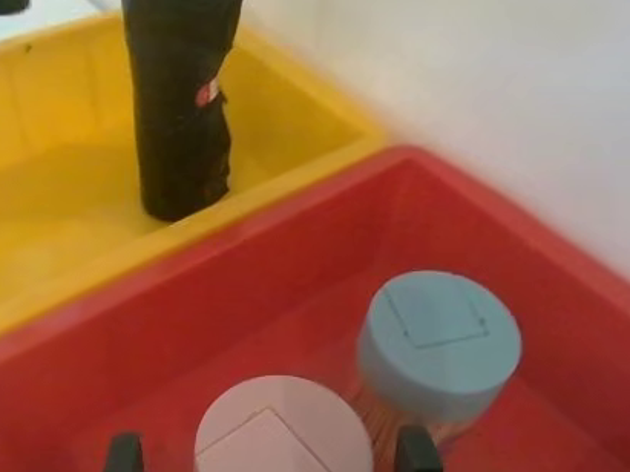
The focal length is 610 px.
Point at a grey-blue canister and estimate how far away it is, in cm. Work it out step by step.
Position in the image: (437, 337)
Edges: (365, 319), (472, 425)
Apparent size = sqrt((472 - 365)**2 + (425 - 319)**2) = 151 px
Physical size ~ 5.0 cm
Depth = focal length * physical size / apparent size = 610 * 5.0 / 151 = 20.2 cm
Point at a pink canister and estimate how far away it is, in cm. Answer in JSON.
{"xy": [284, 460], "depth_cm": 16.5}
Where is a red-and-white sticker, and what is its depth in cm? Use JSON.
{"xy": [206, 95], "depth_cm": 28.6}
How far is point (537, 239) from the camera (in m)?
0.247
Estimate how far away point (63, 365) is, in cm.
21.6
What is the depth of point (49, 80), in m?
0.340
